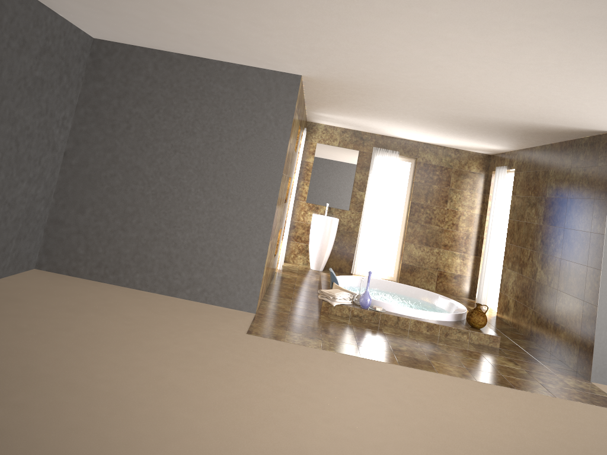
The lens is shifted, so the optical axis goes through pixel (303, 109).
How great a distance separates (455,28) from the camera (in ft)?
10.7

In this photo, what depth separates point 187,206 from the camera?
534 cm

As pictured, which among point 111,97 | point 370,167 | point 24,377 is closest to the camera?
point 24,377

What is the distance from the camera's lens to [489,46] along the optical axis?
349 cm

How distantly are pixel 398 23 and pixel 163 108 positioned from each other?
3053 millimetres

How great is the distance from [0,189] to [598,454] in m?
4.94

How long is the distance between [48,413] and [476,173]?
25.8 feet

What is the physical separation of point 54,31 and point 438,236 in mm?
6916

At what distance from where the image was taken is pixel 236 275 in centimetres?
522

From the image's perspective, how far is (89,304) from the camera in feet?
14.6

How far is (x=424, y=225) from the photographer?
29.5 feet

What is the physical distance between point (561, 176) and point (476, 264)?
3.08 meters

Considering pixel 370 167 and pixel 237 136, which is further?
pixel 370 167

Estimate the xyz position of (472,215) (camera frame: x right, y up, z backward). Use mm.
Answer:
(2958, -1854, -8987)

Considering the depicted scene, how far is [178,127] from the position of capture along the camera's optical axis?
215 inches

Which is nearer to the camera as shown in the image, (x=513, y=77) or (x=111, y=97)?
(x=513, y=77)

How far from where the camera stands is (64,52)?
5.10m

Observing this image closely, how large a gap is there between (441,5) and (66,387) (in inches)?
119

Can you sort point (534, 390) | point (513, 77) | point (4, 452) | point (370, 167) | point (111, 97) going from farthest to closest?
point (370, 167), point (111, 97), point (534, 390), point (513, 77), point (4, 452)

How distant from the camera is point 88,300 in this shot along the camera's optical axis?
457 centimetres

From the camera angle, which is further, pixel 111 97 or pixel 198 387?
pixel 111 97

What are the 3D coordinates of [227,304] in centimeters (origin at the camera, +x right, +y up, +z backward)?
(-76, -197, -518)

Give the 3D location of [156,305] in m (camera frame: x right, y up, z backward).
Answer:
(-1.37, -1.83, -4.78)
